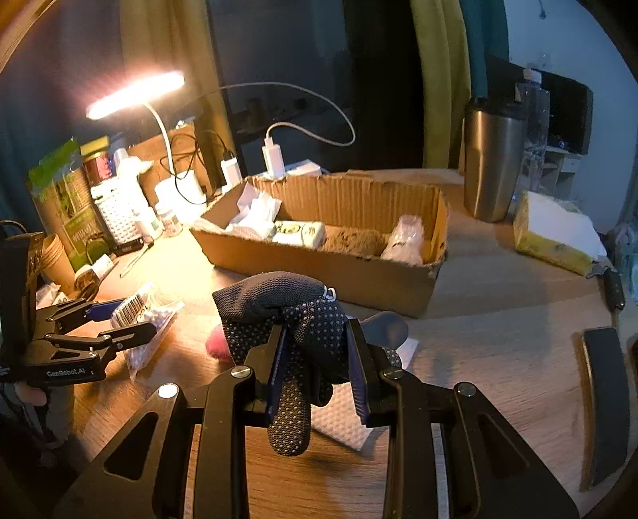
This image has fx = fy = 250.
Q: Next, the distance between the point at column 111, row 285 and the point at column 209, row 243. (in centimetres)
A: I get 23.8cm.
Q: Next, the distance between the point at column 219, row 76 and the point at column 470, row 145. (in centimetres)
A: I get 52.4cm.
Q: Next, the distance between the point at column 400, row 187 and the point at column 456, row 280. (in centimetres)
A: I get 11.6cm.
